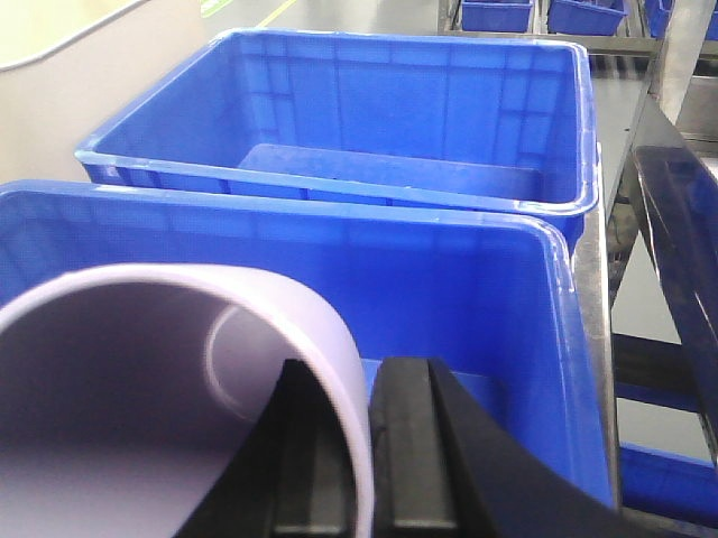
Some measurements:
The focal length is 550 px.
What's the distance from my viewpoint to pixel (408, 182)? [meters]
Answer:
roughly 0.701m
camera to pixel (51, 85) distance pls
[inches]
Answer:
roughly 19.4in
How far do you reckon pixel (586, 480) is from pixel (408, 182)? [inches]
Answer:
roughly 19.8in
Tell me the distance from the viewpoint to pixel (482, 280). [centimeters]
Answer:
roughly 40.1cm
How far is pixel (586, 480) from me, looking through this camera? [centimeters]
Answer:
roughly 23.5cm
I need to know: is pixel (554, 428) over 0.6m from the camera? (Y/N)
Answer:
N
